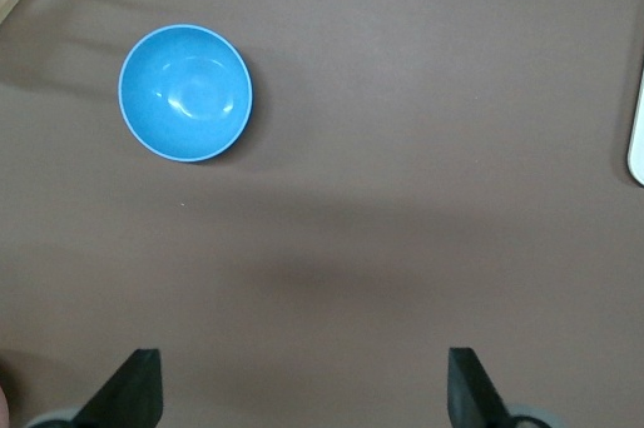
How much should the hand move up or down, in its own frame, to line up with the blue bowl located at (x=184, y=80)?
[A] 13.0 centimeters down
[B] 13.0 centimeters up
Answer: B
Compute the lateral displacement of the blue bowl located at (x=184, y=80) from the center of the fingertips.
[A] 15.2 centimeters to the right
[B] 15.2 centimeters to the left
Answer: B
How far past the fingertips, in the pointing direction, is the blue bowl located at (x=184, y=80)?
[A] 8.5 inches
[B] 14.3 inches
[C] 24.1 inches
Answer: B
